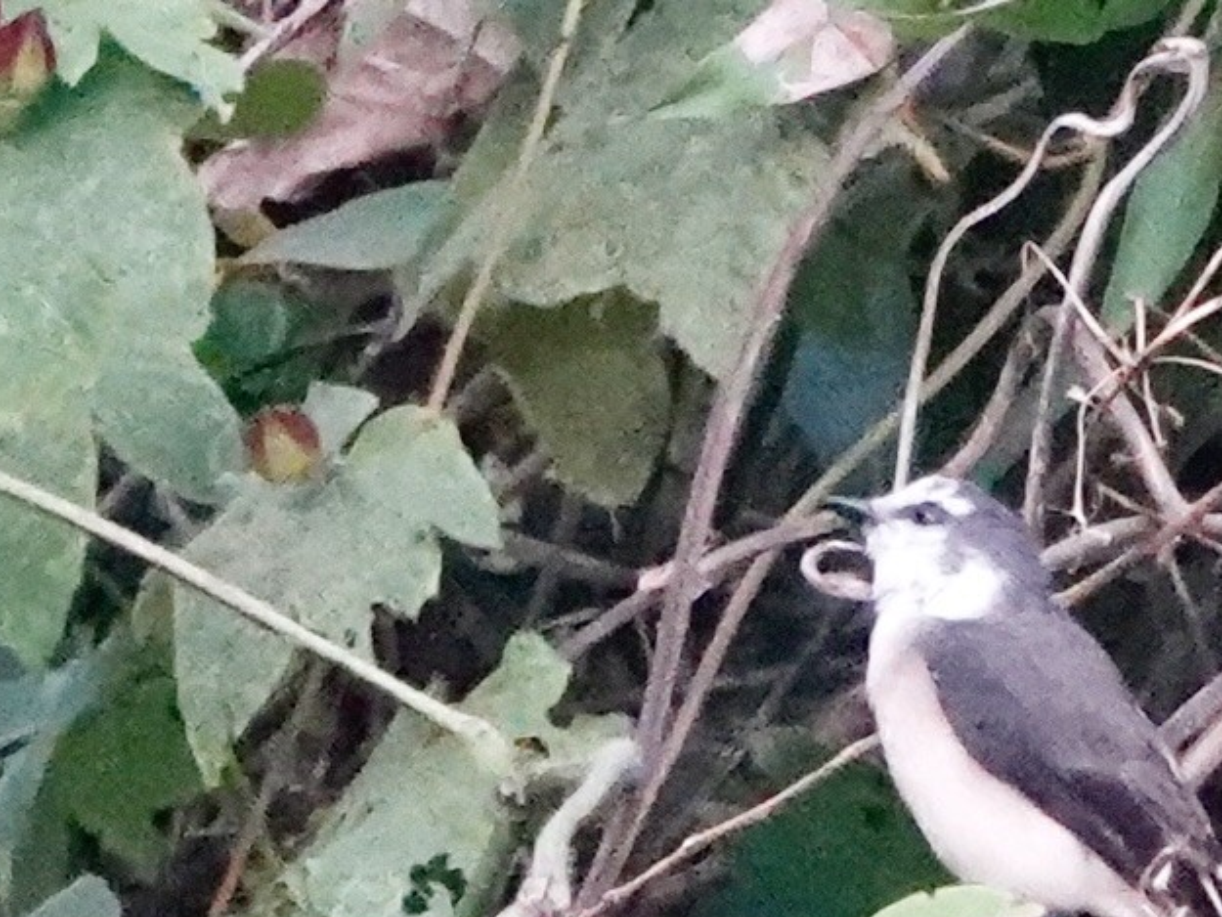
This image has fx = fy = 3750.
The estimated distance from the large green leaf at (386, 902) to the bird at (1064, 775) is 18.9 centimeters.
Of the leaf with holes at (323, 564) and the bird at (1064, 775), the camera is closer to the leaf with holes.
